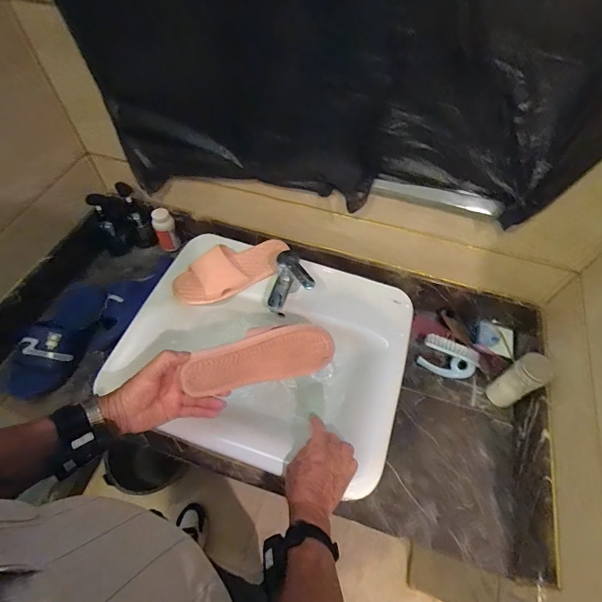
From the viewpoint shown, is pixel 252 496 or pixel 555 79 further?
pixel 252 496

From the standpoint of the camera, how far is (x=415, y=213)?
2.352ft

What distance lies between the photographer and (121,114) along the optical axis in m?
0.675

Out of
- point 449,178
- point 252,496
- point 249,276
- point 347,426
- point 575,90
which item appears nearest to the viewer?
point 575,90

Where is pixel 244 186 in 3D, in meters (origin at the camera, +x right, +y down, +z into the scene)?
(-0.118, -0.238, 0.769)

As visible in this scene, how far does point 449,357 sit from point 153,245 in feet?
2.528

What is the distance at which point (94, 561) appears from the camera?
0.268m

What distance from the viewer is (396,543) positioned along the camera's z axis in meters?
1.150

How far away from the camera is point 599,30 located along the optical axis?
0.414 meters

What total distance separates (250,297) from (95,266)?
0.430 meters

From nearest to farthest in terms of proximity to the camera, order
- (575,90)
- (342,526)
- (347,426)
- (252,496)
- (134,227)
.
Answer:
1. (575,90)
2. (347,426)
3. (134,227)
4. (342,526)
5. (252,496)

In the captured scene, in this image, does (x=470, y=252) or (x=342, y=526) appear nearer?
(x=470, y=252)

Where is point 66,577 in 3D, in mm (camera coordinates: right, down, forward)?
(-151, 179, 238)

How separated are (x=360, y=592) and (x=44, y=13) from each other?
1581 millimetres

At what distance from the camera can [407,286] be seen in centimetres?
88.0

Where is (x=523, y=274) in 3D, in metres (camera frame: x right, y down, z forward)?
(0.457, -0.055, 0.756)

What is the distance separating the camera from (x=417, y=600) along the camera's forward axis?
1122mm

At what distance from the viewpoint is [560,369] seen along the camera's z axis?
2.311 feet

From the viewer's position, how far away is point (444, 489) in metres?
0.703

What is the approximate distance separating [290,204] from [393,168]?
0.795 feet

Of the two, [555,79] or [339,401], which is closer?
[555,79]

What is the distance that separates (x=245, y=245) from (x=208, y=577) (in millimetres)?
628

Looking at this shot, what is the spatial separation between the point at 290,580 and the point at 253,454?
232 millimetres
